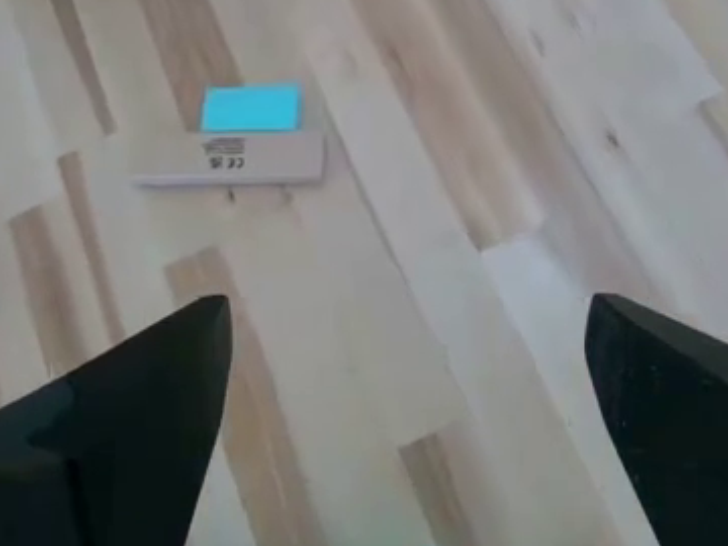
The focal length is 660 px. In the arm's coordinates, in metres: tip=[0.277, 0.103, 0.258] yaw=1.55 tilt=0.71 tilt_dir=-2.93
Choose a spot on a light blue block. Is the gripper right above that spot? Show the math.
Light blue block: pixel (257, 108)
Going straight down, the gripper lands at: (460, 401)
Offset right in the image ≈ -0.116 m
Offset up in the image ≈ 0.178 m
Image right, in the arm's axes = (cos(yaw), sin(yaw)) = (cos(1.55), sin(1.55)) = (0.021, 1.000)
Image up, in the arm's axes = (-sin(yaw), cos(yaw)) = (-1.000, 0.021)
Move = offset right * image right + offset up * image up = -0.116 * (0.021, 1.000) + 0.178 * (-1.000, 0.021) = (-0.180, -0.112) m
Target = tip + move = (0.277, 0.103) + (-0.180, -0.112) = (0.097, -0.009) m
Length of the move = sqrt((-0.180)^2 + (-0.112)^2) = 0.212 m
Lined up (within 0.02 m)? 0.212 >= 0.02, so no
